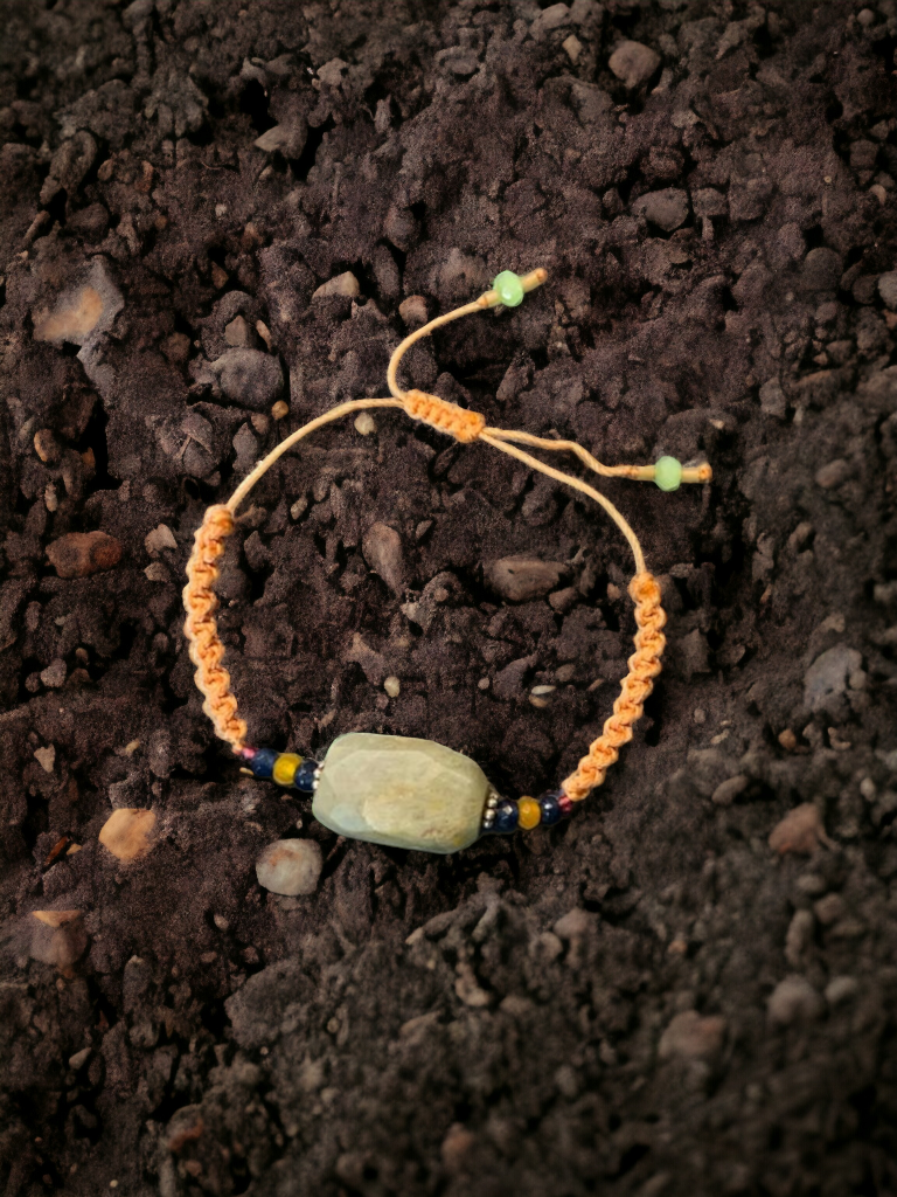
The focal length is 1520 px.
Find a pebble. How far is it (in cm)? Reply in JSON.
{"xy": [523, 578], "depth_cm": 21.6}
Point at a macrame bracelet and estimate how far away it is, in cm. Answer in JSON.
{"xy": [422, 767], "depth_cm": 20.7}
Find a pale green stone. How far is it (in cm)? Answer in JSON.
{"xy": [401, 793], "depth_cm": 20.5}
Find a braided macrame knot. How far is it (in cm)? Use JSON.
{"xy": [208, 629], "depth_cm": 21.6}
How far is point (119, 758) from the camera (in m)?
0.22
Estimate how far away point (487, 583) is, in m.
0.22
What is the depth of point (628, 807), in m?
0.20
